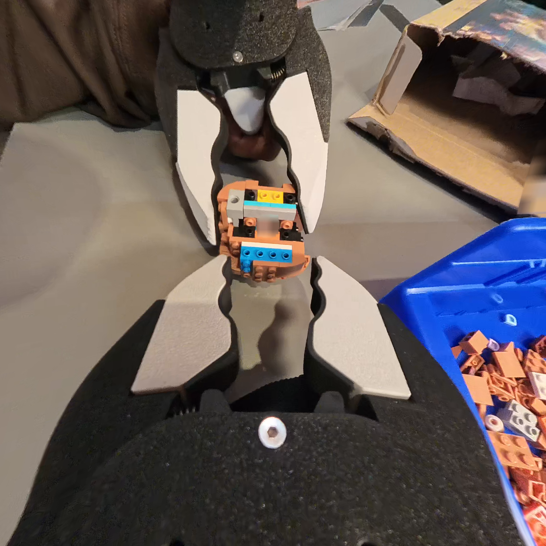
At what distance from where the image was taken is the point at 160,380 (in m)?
0.06

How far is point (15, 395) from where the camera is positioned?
0.420 ft

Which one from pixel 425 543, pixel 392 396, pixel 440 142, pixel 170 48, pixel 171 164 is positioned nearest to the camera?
pixel 425 543

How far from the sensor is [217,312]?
0.09 m

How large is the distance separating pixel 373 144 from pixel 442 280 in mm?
218

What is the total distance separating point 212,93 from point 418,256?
208mm

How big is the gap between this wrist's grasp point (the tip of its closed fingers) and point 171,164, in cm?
15.4

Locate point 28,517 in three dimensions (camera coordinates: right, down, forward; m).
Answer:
(-0.044, 0.044, 0.041)

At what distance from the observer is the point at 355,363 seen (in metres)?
0.07

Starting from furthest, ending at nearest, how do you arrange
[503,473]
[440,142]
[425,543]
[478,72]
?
[478,72], [440,142], [503,473], [425,543]

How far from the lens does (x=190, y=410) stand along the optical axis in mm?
66

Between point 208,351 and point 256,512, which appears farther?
point 208,351

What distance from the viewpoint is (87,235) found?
17.6 centimetres

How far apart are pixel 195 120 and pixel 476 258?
16.9 centimetres

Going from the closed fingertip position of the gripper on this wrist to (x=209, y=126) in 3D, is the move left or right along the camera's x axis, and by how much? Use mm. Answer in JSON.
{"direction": "left", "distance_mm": 38}

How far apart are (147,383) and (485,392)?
194 mm

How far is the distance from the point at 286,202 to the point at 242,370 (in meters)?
0.11

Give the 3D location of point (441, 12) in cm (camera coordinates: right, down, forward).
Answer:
(20.0, -31.0, 27.2)

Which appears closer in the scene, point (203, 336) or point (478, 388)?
point (203, 336)

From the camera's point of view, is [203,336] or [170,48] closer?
[203,336]

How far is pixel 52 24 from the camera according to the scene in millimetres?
166

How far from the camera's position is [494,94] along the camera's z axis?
327 millimetres

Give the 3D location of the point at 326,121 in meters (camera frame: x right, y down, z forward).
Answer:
(0.032, -0.092, 0.139)

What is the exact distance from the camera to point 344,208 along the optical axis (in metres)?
0.22

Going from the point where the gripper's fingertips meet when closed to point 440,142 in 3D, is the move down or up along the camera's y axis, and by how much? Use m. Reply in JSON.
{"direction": "up", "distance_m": 0.153}

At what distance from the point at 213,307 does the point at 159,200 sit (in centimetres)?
15.5

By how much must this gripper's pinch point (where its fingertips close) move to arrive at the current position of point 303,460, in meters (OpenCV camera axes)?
(0.007, 0.046, -0.098)
